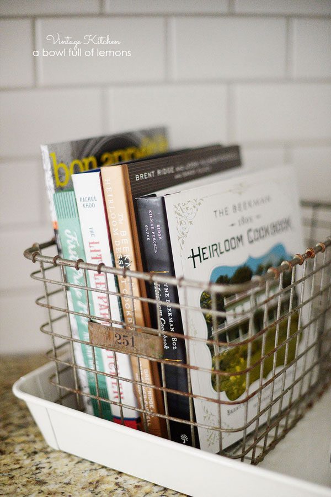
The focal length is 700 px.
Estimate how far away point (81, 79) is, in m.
0.862
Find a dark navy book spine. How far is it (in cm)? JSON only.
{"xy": [166, 313], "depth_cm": 64.1}
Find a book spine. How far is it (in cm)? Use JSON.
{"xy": [132, 287], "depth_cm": 62.6}
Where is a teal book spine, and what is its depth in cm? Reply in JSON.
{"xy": [80, 294], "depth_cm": 68.4}
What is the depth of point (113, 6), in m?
0.842
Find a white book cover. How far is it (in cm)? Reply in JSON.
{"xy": [221, 256], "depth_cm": 67.5}
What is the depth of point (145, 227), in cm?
63.7
